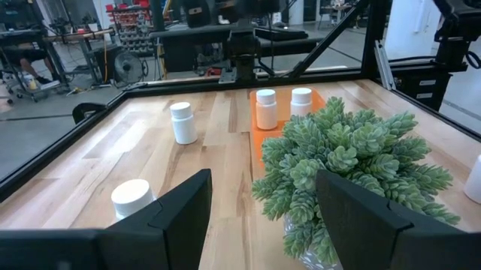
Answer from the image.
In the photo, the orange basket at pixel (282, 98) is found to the right of the gripper.
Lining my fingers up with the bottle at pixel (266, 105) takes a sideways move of 29 mm right.
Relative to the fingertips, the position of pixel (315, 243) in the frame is lower.
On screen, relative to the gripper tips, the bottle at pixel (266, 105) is higher.
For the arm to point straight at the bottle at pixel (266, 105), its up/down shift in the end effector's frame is 34 mm down.
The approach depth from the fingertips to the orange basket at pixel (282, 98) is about 407 mm.
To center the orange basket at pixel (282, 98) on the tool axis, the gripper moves 72 mm right and 41 mm down.
